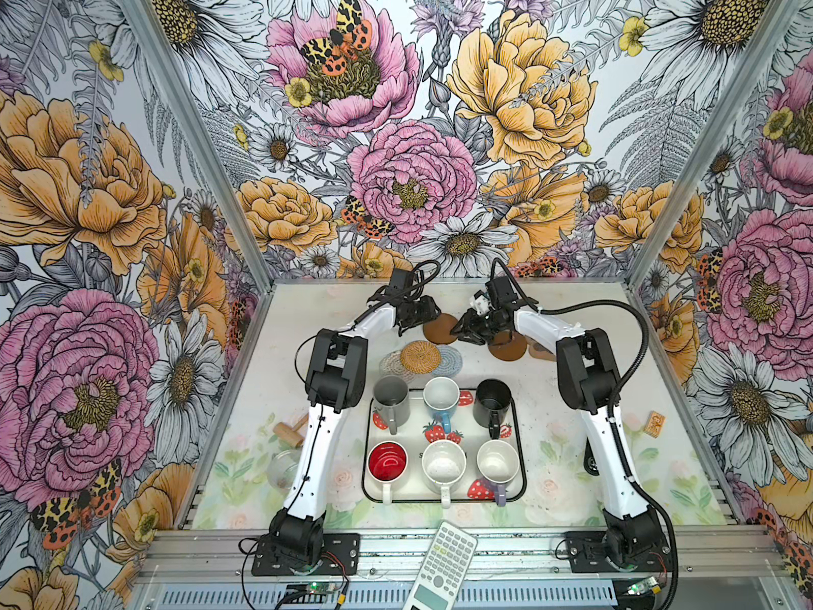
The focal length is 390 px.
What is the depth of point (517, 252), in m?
1.211
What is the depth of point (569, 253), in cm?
122.2
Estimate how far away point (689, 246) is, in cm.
102.9
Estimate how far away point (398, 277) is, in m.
0.943
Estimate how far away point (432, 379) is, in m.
0.890
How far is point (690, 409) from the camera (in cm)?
100.6
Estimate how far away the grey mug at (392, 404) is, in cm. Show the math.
Endpoints: (392, 374), (392, 434)
Physical size: about 13.0 cm
Apparent size = 434 - 374 = 60 px
Depth = focal length * physical size / apparent size = 390 * 13.0 / 60 = 84.5 cm
